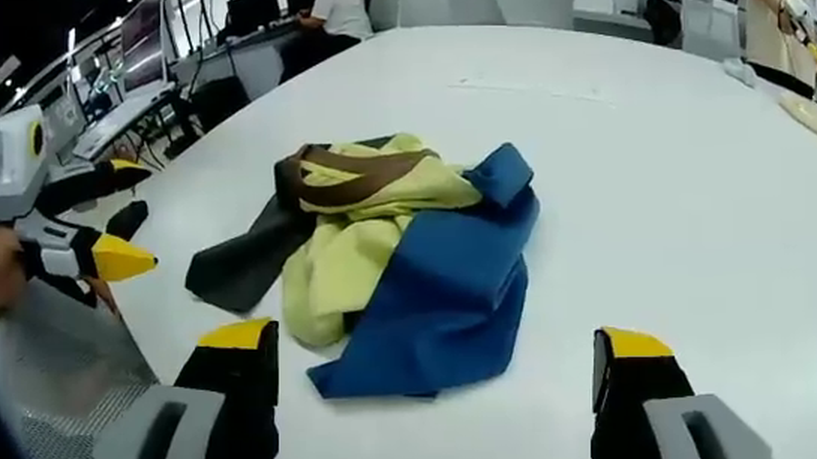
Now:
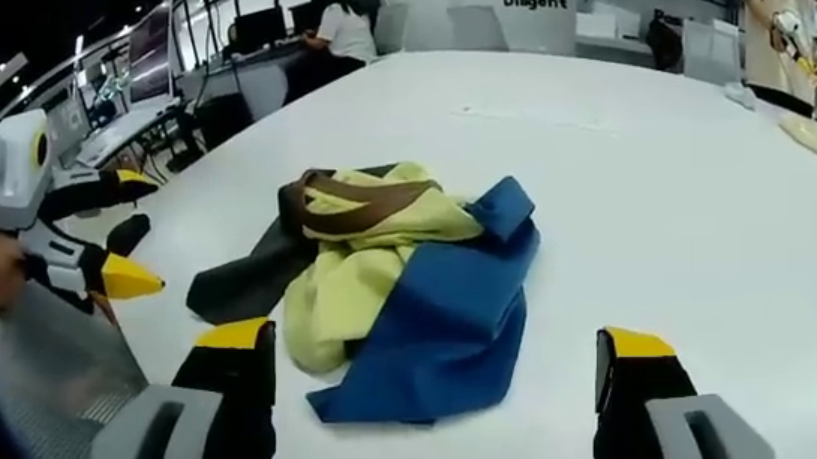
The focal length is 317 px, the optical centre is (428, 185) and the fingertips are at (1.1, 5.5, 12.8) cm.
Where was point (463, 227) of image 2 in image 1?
[462, 194]
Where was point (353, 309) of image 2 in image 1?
[351, 281]
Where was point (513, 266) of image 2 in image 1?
[513, 233]
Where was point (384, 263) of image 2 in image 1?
[382, 233]
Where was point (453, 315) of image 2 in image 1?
[452, 284]
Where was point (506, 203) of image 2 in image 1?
[505, 170]
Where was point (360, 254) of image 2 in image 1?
[358, 225]
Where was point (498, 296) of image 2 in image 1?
[498, 264]
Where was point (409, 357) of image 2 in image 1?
[410, 328]
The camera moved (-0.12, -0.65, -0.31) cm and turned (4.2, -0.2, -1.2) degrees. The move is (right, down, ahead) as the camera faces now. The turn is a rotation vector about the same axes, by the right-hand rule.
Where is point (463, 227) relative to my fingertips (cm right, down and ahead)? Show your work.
Same point in image 1: (462, 194)
Lens distortion: small
Without the rotation = (462, 194) rotated by (-4.2, 0.2, 1.2) degrees = (463, 218)
Disparity in y = 218 - 227 = -9 px, too small to triangulate
Depth ≈ 22.3 cm
Right of the camera = (x - centre x) · depth / focal length = (463 - 428) · 22.3 / 317 = 2.5 cm
Down from the camera = (y - centre y) · depth / focal length = (227 - 185) · 22.3 / 317 = 3.0 cm
From the fingertips = (right, down, depth) - fingertips = (2.5, 3.0, 22.3) - (1.1, 5.5, 12.8) = (1.4, -2.5, 9.5) cm
Between the fingers? no
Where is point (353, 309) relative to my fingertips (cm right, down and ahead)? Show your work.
Same point in image 1: (351, 281)
Lens distortion: small
Without the rotation = (351, 281) rotated by (-4.2, 0.2, 1.2) degrees = (348, 305)
Disparity in x = 348 - 353 = -5 px, too small to triangulate
Depth ≈ 19.3 cm
Right of the camera ≈ -5.0 cm
Down from the camera ≈ 8.2 cm
From the fingertips = (right, down, depth) - fingertips = (-5.0, 8.2, 19.3) - (1.1, 5.5, 12.8) = (-6.1, 2.7, 6.5) cm
Between the fingers? no
